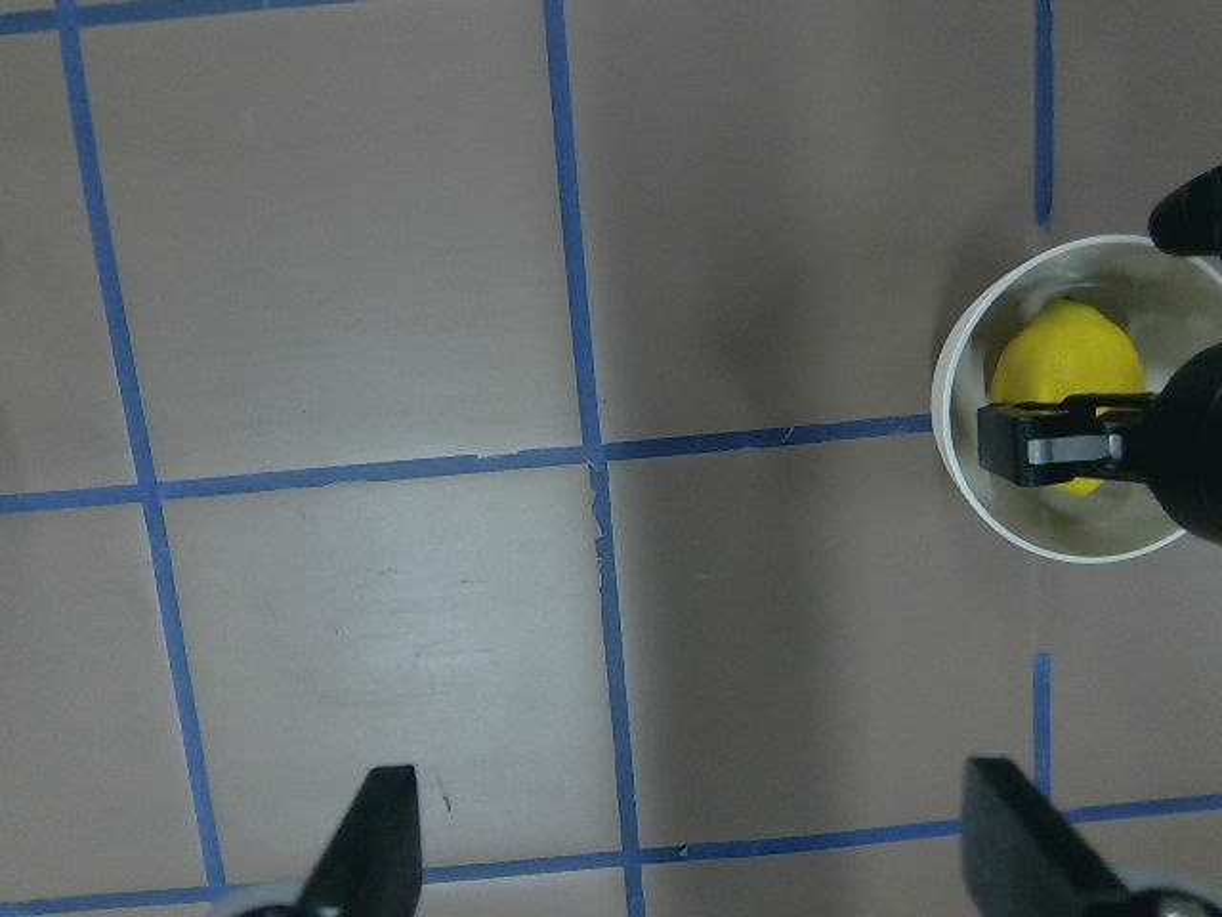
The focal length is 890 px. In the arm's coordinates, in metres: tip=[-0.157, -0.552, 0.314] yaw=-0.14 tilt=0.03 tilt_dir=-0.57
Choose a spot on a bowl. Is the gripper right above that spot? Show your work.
Bowl: pixel (1165, 297)
Where the gripper would land: (628, 495)
Gap right in the picture: about 0.257 m
Gap up in the picture: about 0.097 m
Picture right, in the arm's axes = (cos(yaw), sin(yaw)) = (cos(-0.14), sin(-0.14)) = (0.990, -0.140)
Picture up, in the arm's axes = (-sin(yaw), cos(yaw)) = (0.140, 0.990)
Move = gap right * picture right + gap up * picture up = 0.257 * (0.990, -0.140) + 0.097 * (0.140, 0.990) = (0.268, 0.060) m
Target = tip + move = (-0.157, -0.552) + (0.268, 0.060) = (0.111, -0.492) m
Distance to move = sqrt(0.268^2 + 0.060^2) = 0.275 m
Lined up (within 0.02 m)? 0.275 >= 0.02, so no
